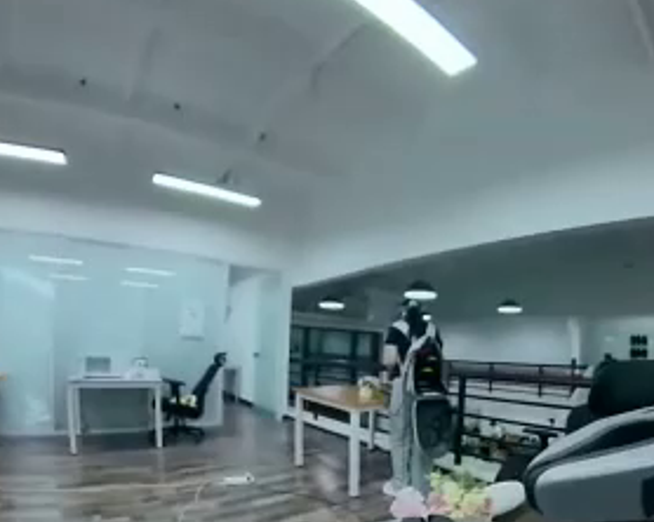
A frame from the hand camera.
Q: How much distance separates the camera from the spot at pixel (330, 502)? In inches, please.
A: 91.2 in
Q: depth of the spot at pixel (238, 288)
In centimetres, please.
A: 609.1 cm
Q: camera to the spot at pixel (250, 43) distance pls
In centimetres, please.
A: 327.1 cm
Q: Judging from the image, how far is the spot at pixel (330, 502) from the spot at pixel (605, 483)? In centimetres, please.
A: 281.1 cm
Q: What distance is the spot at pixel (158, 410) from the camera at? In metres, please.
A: 3.761 m
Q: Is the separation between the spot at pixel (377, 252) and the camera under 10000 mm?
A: yes
